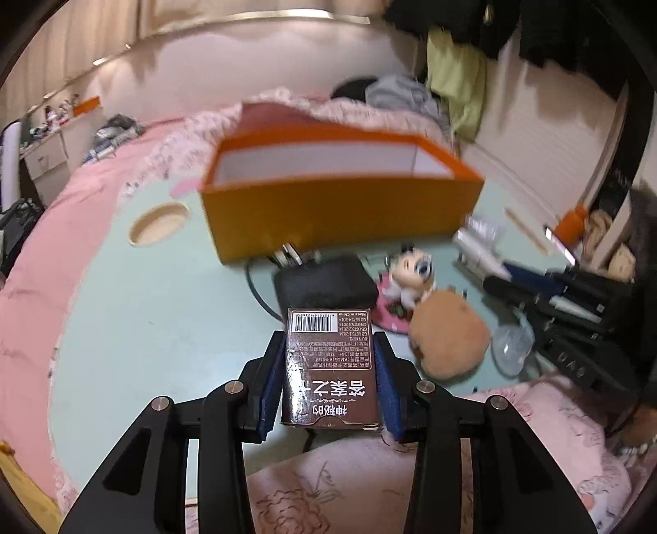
- the point at <406, 272> camera distance (cm): 15.2
- farther target (the point at <242, 304>, the brown card box at <330, 365>): point at <242, 304>
- straight-line distance the green tabletop at <164, 308> to the brown card box at <330, 365> (cm): 13.6
- Euclidean distance the point at <265, 374> to the point at <242, 304> (cm): 9.5
- farther one between the point at <425, 115> and the green tabletop at <164, 308>: point at <425, 115>
